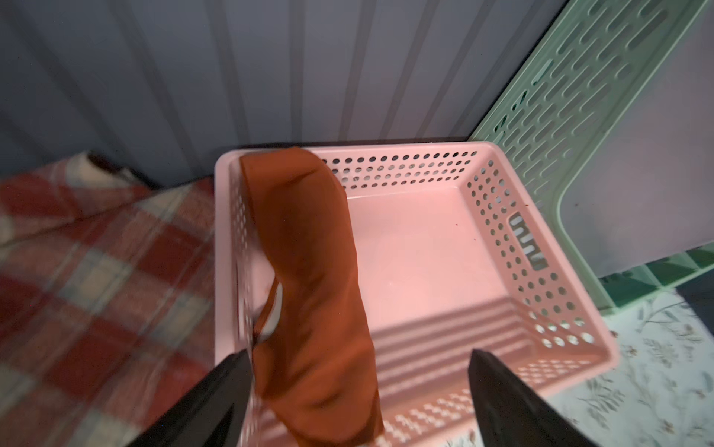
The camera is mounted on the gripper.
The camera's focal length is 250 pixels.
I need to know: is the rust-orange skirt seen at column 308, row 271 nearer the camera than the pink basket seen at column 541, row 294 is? yes
